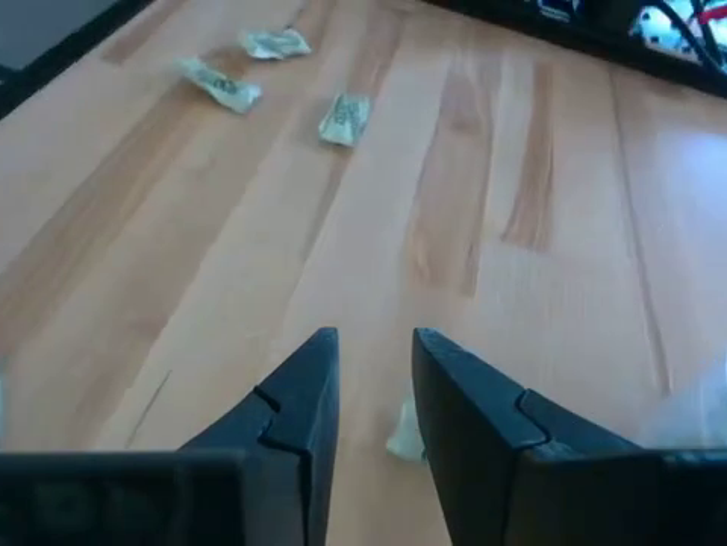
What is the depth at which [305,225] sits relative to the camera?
0.261 meters

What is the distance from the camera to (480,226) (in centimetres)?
29.0

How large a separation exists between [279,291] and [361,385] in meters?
0.059

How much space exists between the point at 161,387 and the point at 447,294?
0.142m

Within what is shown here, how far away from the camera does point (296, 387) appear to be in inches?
3.00

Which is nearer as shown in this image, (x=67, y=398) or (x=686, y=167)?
(x=67, y=398)

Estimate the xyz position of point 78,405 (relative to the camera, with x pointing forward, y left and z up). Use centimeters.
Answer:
(18.1, 10.8, -5.0)

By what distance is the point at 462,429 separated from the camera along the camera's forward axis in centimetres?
7.5

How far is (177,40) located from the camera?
0.341m

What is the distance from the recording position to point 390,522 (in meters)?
0.182

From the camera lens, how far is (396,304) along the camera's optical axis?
0.243 m

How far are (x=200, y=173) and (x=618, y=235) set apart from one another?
0.254 meters

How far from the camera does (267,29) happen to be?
375 millimetres

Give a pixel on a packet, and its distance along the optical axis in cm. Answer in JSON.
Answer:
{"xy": [403, 433], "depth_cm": 19.9}

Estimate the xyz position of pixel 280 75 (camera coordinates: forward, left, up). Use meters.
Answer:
(0.342, 0.058, 0.138)

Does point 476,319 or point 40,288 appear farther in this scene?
point 476,319

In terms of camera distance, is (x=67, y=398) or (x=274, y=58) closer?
(x=67, y=398)

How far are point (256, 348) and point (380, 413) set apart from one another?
60 millimetres
